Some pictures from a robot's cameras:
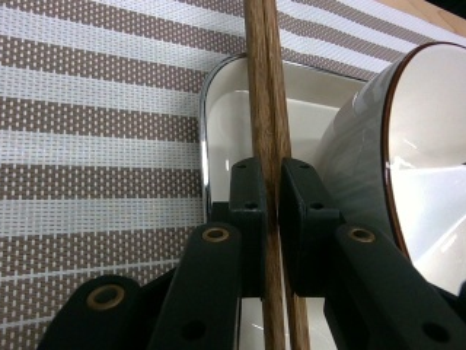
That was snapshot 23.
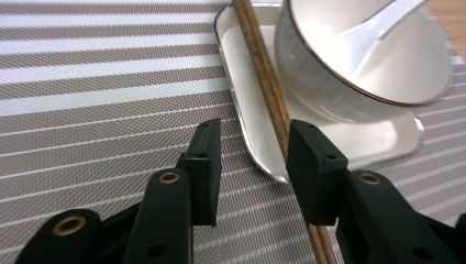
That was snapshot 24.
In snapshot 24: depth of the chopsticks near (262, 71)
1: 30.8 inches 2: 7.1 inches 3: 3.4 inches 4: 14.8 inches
2
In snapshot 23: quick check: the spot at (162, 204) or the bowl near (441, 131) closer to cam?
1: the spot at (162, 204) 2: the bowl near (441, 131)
1
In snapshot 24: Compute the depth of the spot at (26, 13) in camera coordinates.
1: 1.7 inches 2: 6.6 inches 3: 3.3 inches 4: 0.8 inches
2
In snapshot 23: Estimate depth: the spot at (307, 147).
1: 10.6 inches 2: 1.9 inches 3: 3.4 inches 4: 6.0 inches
4
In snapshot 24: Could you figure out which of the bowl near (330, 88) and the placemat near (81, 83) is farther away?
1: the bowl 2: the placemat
2
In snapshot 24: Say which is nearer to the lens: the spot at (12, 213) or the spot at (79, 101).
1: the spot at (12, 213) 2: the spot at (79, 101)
1
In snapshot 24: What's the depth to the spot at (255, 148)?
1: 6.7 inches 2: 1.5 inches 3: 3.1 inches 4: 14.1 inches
1
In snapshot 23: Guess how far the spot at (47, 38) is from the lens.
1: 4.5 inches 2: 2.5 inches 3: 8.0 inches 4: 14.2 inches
1
